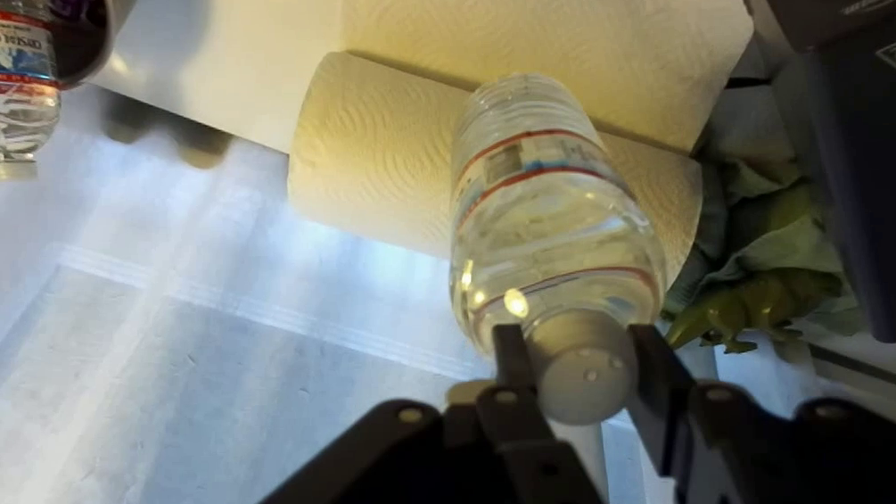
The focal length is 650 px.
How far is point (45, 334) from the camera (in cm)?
44.2
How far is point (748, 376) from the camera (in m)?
0.641
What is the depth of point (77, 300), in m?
0.464
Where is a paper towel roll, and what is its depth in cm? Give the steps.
Pixel: (635, 33)
Endpoints: (374, 60), (737, 60)
Size in the image = 737 − 374 = 363 px
True size ≈ 25.8 cm
Depth = focal length × true size ÷ size in the image = 650 × 25.8 ÷ 363 = 46.2 cm
